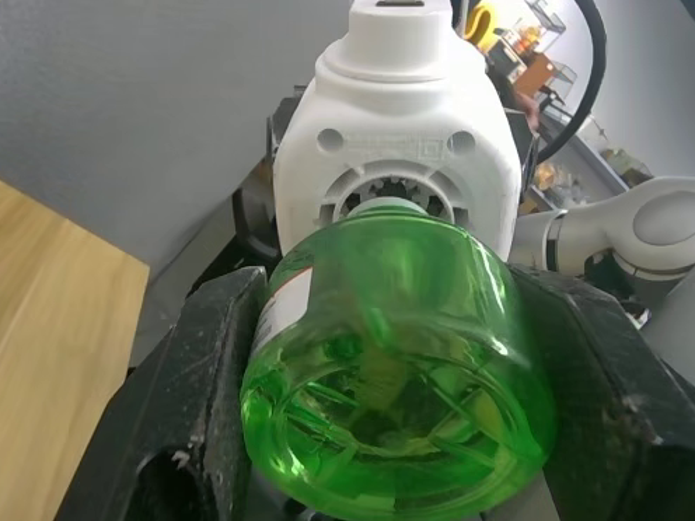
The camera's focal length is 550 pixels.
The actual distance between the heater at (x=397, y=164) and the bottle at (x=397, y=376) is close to 5cm.
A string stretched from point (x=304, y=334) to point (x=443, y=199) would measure 6cm.
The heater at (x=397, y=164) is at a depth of 11cm.
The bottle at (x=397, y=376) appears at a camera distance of 7cm.
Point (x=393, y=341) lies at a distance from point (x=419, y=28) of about 6cm.
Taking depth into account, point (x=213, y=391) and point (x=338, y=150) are 6cm apart.
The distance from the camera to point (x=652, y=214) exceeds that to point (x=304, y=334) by 22cm.
